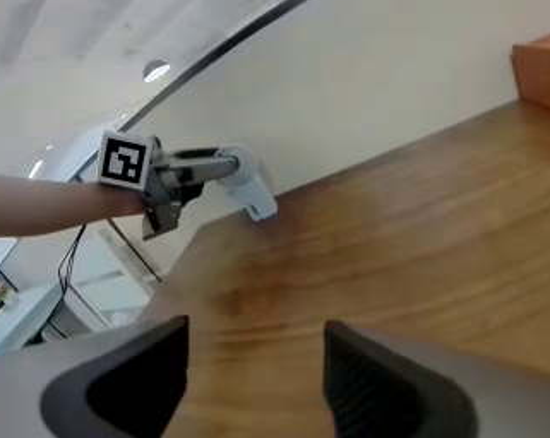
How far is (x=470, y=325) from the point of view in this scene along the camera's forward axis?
0.14 metres

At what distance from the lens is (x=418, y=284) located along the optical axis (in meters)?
0.19

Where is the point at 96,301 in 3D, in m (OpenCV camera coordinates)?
(-0.573, 0.284, 0.719)

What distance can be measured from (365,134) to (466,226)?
22.7 cm

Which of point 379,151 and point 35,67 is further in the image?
point 35,67

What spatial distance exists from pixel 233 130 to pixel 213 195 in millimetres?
146

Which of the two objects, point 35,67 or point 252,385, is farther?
point 35,67

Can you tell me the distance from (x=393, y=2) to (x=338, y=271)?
354 mm

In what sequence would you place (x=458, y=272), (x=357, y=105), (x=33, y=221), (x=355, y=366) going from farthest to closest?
(x=357, y=105)
(x=33, y=221)
(x=458, y=272)
(x=355, y=366)

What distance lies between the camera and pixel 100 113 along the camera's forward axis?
140.61 inches

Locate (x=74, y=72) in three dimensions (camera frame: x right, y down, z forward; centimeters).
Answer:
(-340.2, -244.0, 321.6)

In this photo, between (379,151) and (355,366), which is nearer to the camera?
(355,366)

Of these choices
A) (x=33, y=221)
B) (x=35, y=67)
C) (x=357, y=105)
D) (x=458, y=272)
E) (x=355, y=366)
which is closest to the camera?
(x=355, y=366)

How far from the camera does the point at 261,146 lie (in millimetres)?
425

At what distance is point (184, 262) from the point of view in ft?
1.45

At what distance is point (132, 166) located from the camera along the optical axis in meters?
0.29

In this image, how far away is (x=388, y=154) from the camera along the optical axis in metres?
0.38

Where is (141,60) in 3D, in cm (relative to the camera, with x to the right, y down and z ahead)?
(-268.5, -317.6, 421.4)

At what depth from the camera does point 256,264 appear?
328 millimetres

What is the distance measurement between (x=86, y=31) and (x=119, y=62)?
102.4cm

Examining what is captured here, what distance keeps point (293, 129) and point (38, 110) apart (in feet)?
14.83

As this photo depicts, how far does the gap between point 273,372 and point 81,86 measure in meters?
5.08

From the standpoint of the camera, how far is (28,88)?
2.61m
